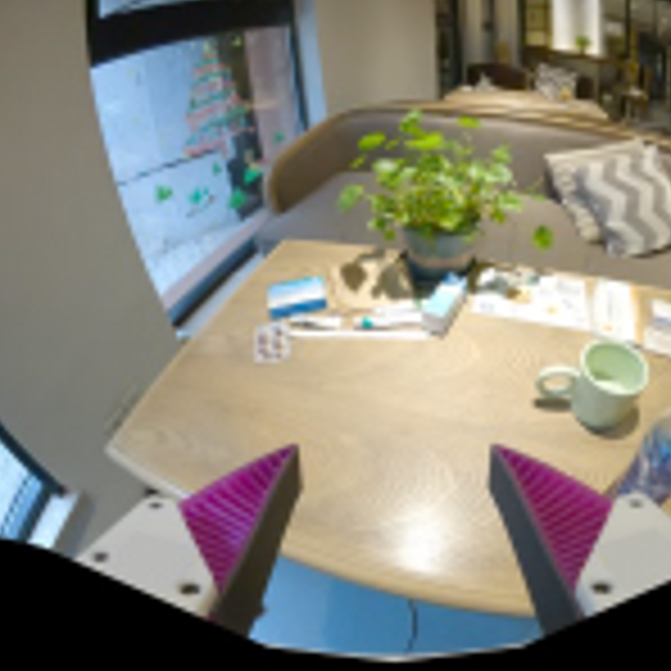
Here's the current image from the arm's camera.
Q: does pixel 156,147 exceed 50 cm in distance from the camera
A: yes
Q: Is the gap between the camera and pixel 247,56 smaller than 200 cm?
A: yes
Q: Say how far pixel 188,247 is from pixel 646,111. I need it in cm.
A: roughly 556.0 cm
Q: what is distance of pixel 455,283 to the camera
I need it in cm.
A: It's about 65.1 cm away.
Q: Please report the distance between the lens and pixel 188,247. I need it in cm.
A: 143.5 cm or so.
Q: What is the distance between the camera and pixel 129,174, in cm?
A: It's 109.1 cm away.
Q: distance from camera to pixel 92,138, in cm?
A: Depth: 75.3 cm.
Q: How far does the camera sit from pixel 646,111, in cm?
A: Looks like 331.5 cm.
